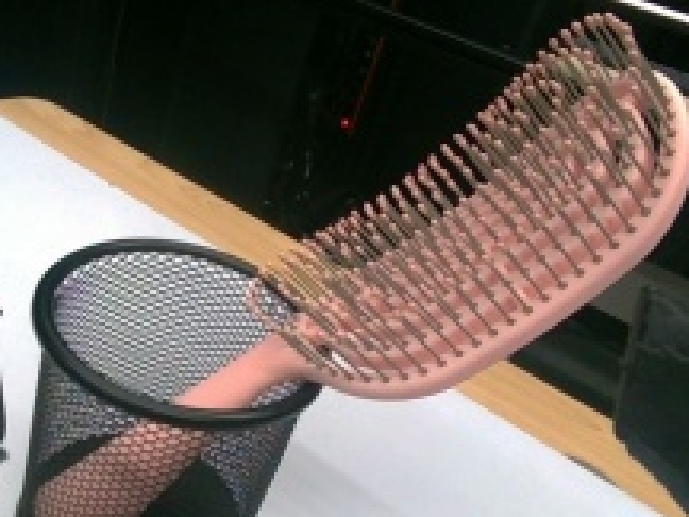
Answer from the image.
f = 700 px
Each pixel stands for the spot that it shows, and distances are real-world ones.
The direct distance between pixel x=228, y=445 and pixel x=381, y=301 works out to 2 in.
Looking through the camera, pixel x=527, y=352 is about 74 in away.
A string stretched from pixel x=527, y=352 to pixel x=371, y=27 would measure 43 in.
Measured from the camera, pixel x=68, y=157 is 21 in away.
Looking through the camera, pixel x=381, y=301 is about 8 in away.
In this image, pixel x=371, y=27 is behind pixel x=451, y=311 by roughly 36 in.
Of the two, pixel x=78, y=33 and pixel x=228, y=445, the farther is pixel x=78, y=33.
